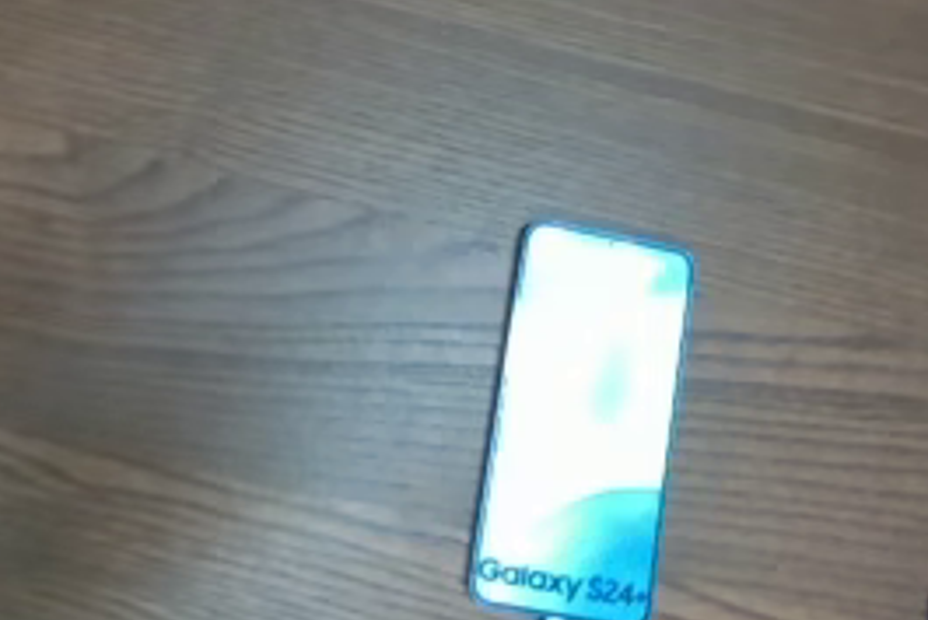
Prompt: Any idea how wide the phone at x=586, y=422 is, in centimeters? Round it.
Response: Roughly 7 centimeters.

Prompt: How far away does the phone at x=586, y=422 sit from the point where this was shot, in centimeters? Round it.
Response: Approximately 47 centimeters.

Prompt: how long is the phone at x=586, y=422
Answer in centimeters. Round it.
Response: Roughly 16 centimeters at its longest.

